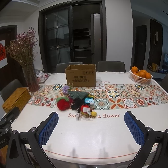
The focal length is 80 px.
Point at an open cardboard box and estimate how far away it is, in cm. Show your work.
Pixel: (81, 75)
Opposite edges: (65, 75), (95, 75)
Span in pixels = 95 - 65 = 30 px
Physical span ~ 23.2 cm
Distance from the camera = focal length * physical span / span in pixels = 80 * 23.2 / 30 = 61.9 cm
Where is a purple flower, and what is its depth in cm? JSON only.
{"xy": [66, 89], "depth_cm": 53.7}
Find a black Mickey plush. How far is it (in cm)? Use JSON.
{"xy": [82, 105], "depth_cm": 38.3}
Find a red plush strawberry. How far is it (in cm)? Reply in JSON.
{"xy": [63, 104], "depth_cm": 41.9}
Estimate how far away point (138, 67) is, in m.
2.94
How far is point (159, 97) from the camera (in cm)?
48.8
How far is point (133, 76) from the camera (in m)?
0.71
